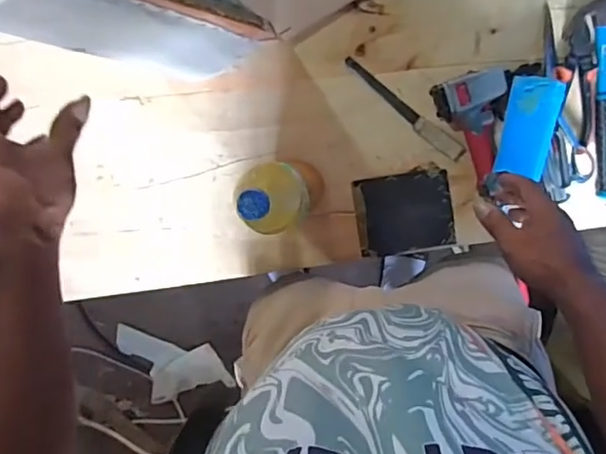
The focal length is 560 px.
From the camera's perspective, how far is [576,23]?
2.387 feet

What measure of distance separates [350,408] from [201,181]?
0.57 meters

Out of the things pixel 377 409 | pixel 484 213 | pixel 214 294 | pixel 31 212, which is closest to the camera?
pixel 377 409

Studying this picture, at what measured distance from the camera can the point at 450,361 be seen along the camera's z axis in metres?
0.38

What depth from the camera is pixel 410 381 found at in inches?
13.16

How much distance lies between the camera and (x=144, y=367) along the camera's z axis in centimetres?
149.1

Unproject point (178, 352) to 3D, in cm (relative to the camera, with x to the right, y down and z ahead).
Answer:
(-32.3, 32.8, 147.4)

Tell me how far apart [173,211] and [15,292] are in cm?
41.6

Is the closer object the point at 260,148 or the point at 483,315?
the point at 483,315

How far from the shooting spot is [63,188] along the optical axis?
0.49 m

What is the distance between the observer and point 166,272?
865 mm

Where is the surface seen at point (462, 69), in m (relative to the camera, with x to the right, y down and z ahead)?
(0.223, -0.220, 0.762)

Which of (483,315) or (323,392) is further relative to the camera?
(483,315)

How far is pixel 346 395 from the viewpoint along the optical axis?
1.142 ft

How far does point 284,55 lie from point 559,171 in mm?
410

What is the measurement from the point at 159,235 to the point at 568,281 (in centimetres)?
59.9

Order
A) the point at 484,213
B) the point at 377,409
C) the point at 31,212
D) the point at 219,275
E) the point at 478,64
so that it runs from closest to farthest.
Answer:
the point at 377,409 < the point at 31,212 < the point at 484,213 < the point at 478,64 < the point at 219,275

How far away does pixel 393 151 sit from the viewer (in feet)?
2.58

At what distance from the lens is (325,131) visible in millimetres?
795

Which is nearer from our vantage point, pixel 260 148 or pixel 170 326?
pixel 260 148

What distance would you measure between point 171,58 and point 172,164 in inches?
9.23

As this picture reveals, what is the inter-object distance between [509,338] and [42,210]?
449 mm

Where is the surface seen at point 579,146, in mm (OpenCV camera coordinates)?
(387, -113, 753)
